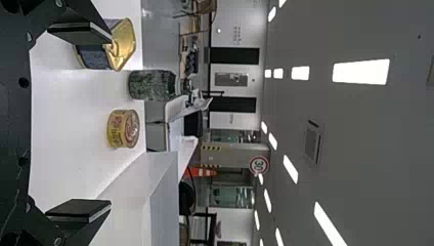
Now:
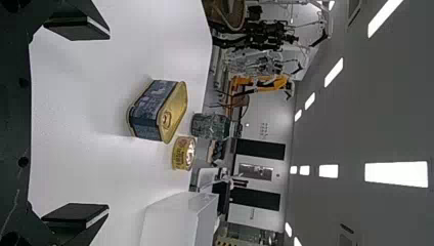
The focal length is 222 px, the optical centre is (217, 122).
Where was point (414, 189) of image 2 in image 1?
[374, 86]
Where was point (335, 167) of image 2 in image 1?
[306, 69]
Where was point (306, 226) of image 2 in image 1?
[279, 123]
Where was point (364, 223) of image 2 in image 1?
[328, 118]
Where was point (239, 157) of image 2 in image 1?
[213, 66]
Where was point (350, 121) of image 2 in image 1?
[325, 19]
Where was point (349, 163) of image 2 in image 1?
[319, 65]
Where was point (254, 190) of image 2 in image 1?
[231, 97]
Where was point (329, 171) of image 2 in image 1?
[300, 74]
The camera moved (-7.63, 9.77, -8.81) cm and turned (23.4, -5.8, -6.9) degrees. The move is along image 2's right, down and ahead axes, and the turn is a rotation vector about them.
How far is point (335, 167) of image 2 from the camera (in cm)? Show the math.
In image 1: (306, 69)
Lens distortion: small
Without the rotation = (306, 69) rotated by (-23.4, 5.8, 6.9) degrees = (334, 174)
Parallax in y = 174 - 167 = 7 px, too small to triangulate
Depth by eye ≈ 454.6 cm
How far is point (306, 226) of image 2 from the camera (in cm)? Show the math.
In image 1: (279, 123)
Lens distortion: small
Without the rotation = (279, 123) rotated by (-23.4, 5.8, 6.9) degrees = (305, 231)
Parallax in y = 231 - 226 = 5 px, too small to triangulate
Depth by eye ≈ 578.9 cm
